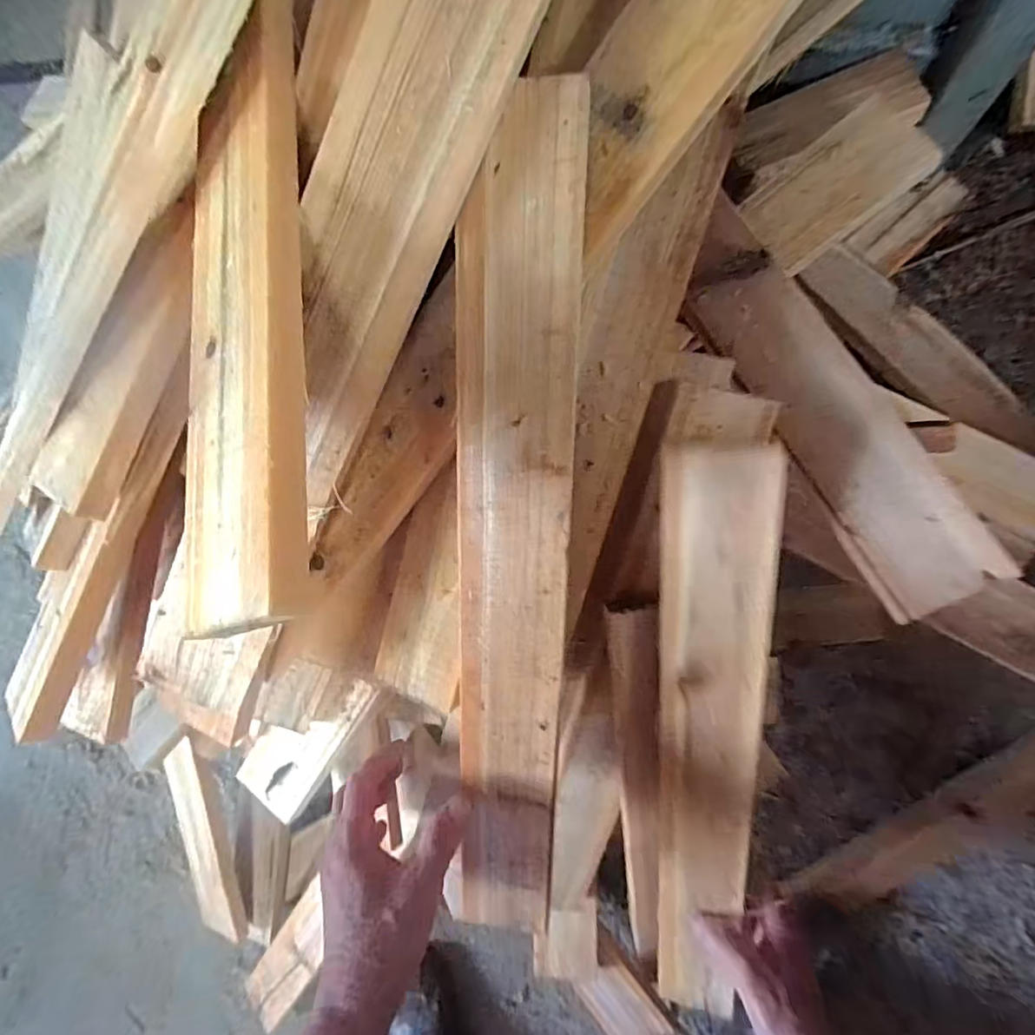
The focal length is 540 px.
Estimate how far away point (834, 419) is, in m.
0.319
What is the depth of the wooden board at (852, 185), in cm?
35.7
